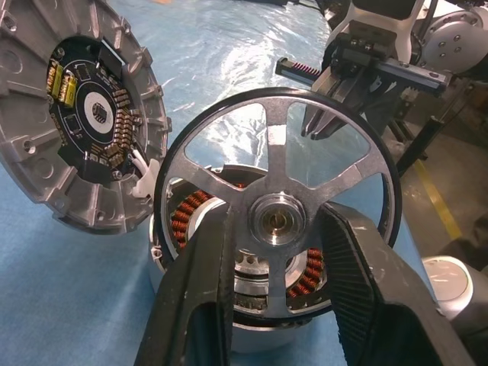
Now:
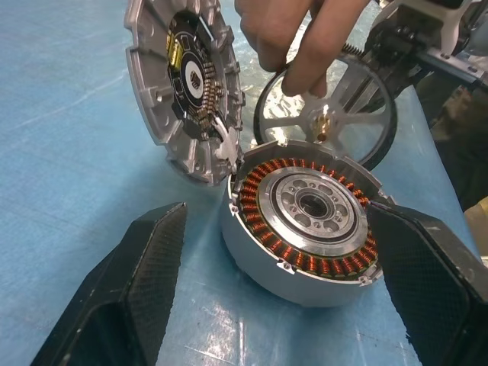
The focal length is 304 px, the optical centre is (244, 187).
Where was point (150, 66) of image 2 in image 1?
[17, 111]
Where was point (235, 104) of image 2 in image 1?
[160, 131]
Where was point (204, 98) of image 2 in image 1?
[115, 131]
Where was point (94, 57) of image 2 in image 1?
hidden
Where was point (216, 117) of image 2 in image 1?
[133, 150]
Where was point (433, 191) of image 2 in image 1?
[381, 200]
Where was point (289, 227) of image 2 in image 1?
hidden
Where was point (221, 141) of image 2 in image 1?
[139, 177]
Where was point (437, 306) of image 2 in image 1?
on the gripper
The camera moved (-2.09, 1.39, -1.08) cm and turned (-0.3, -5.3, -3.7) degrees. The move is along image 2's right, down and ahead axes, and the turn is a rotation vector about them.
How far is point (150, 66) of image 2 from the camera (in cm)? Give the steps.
Match in image 1: (17, 111)
Lens distortion: small
With the camera's turn undone = (17, 111) rotated by (0.3, 5.3, 3.7) degrees = (63, 101)
Shift in x = 63 − 150 = -87 px
Pixels from centre = 63 − 244 = -181 px
Depth = (focal length × move right − pixels from centre × move ahead) / shift = (304 × (-2.09) − (-181) × (-1.08)) / (-87) = (-635.36 − 195.48) / (-87) = -830.84 / (-87) = 9.5 cm
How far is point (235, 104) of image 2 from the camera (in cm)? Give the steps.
Match in image 1: (160, 131)
Lens distortion: small
With the camera's turn undone = (160, 131) rotated by (0.3, 5.3, 3.7) degrees = (193, 126)
Shift in x = 193 − 235 = -42 px
Pixels from centre = 193 − 244 = -51 px
Depth = (focal length × move right − pixels from centre × move ahead) / shift = (304 × (-2.09) − (-51) × (-1.08)) / (-42) = (-635.36 − 55.08) / (-42) = -690.44 / (-42) = 16.4 cm
